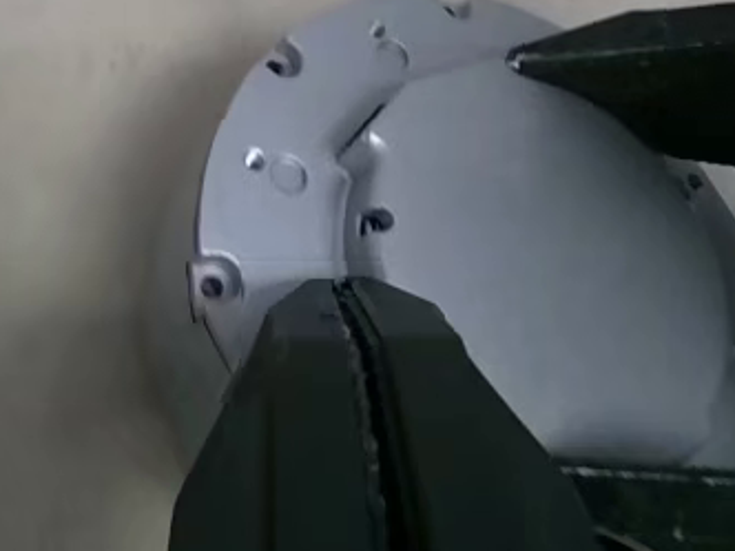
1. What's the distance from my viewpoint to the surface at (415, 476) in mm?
64 millimetres.
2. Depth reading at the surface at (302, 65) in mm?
119 millimetres.
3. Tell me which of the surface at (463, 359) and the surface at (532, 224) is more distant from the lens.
The surface at (532, 224).
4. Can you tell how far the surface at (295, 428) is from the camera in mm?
66 millimetres.
